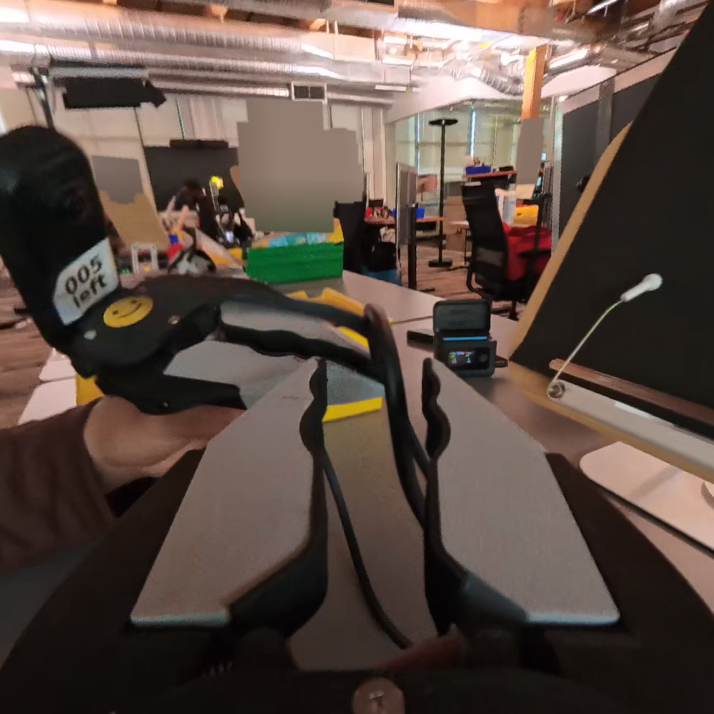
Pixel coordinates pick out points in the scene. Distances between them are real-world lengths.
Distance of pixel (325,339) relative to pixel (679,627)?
17.0 centimetres
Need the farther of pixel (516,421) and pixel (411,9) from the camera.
pixel (411,9)
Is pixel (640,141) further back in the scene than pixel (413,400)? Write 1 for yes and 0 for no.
0
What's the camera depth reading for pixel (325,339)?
20.9 centimetres
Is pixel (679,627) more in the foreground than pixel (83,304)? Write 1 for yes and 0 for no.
1
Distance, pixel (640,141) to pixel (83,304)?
38.1 centimetres
